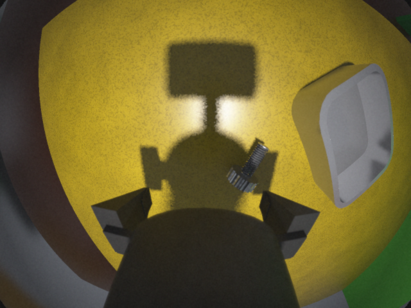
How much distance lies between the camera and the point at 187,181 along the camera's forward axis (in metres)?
0.159

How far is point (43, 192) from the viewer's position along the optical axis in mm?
1276

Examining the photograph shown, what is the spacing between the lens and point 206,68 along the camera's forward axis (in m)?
0.119

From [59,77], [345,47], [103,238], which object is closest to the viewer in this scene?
[345,47]

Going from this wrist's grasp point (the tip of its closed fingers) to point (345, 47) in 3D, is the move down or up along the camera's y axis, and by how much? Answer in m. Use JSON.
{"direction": "up", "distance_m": 0.151}

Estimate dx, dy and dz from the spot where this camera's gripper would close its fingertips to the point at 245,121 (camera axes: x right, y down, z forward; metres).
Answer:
(0.035, -0.063, 0.021)

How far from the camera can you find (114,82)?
0.410ft

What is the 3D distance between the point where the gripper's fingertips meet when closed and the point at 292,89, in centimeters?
12.2

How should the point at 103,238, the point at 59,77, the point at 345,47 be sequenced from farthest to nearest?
1. the point at 103,238
2. the point at 59,77
3. the point at 345,47

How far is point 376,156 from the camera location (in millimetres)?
111

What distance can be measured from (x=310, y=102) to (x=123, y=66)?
0.165m

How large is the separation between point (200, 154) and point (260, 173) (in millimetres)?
63

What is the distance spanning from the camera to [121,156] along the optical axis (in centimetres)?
15.3

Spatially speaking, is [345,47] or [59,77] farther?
[59,77]

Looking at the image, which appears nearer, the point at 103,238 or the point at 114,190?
the point at 114,190

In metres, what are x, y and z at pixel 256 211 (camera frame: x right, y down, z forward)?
(0.060, 0.068, 0.170)

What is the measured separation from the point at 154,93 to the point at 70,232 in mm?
2706

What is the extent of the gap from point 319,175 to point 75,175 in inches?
11.91

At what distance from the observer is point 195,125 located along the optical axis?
138 millimetres

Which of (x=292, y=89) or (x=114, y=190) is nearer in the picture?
(x=292, y=89)

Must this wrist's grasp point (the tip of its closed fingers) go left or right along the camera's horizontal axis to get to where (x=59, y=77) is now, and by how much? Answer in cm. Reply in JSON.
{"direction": "left", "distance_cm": 18.4}

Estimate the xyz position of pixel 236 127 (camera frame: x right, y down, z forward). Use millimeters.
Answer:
(28, -23, 137)

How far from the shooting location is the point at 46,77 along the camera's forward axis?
118 millimetres

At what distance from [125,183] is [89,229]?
17.1cm

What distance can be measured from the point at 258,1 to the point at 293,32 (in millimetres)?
44

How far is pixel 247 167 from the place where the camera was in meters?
0.131

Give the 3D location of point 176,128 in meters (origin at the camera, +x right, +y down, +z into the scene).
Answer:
(-0.027, -0.023, 0.140)
